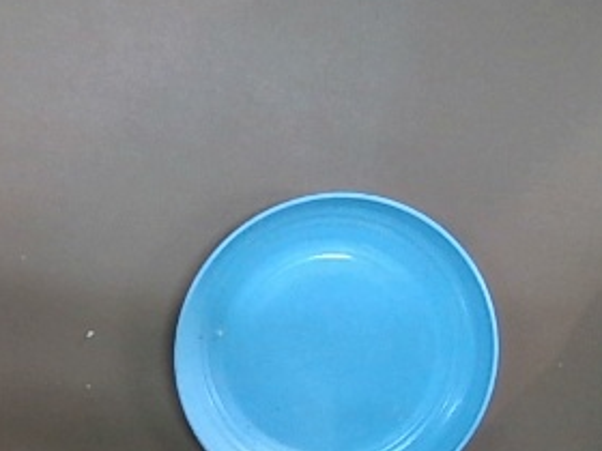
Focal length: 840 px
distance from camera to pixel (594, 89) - 56.4 cm
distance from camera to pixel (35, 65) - 48.8 cm
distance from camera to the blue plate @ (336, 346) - 53.8 cm
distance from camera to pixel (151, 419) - 52.2 cm
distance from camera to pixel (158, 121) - 50.7 cm
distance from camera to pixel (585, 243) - 57.2 cm
